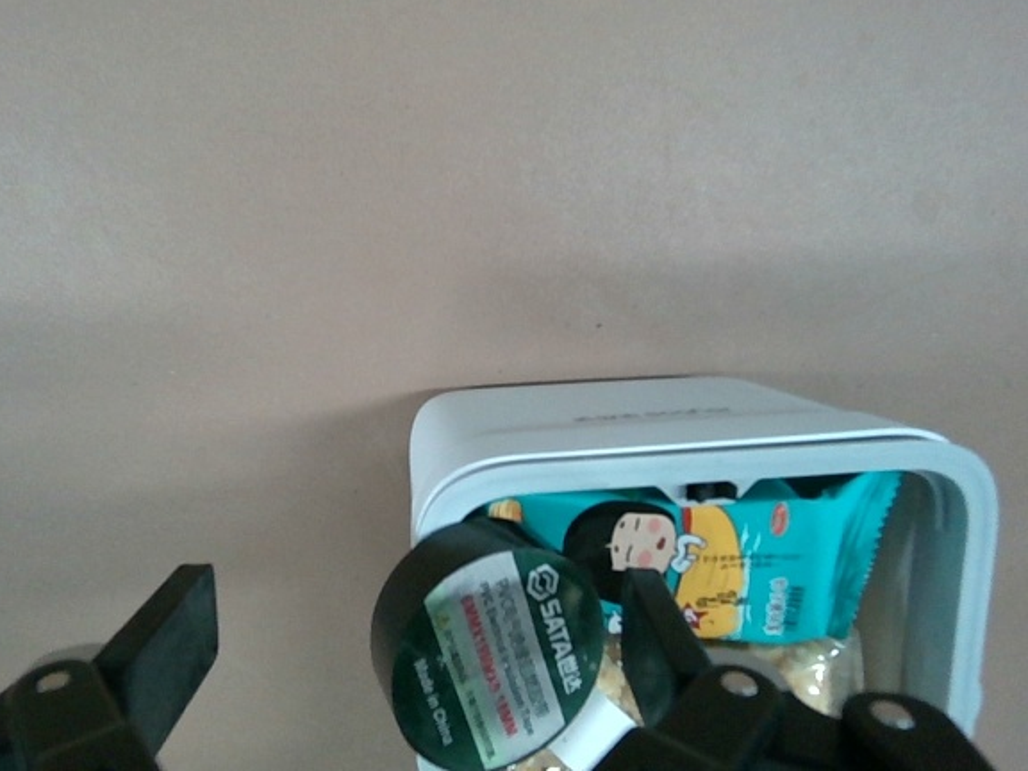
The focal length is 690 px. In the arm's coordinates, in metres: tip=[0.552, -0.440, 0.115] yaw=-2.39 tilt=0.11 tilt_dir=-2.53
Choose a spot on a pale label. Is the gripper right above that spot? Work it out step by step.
Pale label: pixel (493, 638)
Spot straight below the gripper: (419, 611)
Gap right in the picture ≈ 0.015 m
Gap up in the picture ≈ 0.003 m
Picture right, in the arm's axes = (cos(yaw), sin(yaw)) = (cos(-2.39), sin(-2.39)) = (-0.731, -0.683)
Picture up, in the arm's axes = (-sin(yaw), cos(yaw)) = (0.683, -0.731)
Move = gap right · picture right + gap up · picture up = 0.015 · (-0.731, -0.683) + 0.003 · (0.683, -0.731) = (-0.009, -0.012) m
New position = tip + move = (0.552, -0.440) + (-0.009, -0.012) = (0.543, -0.452) m
Length of the move = √((-0.009)² + (-0.012)²) = 0.015 m
Lined up (within 0.02 m)? 0.015 < 0.02, so yes
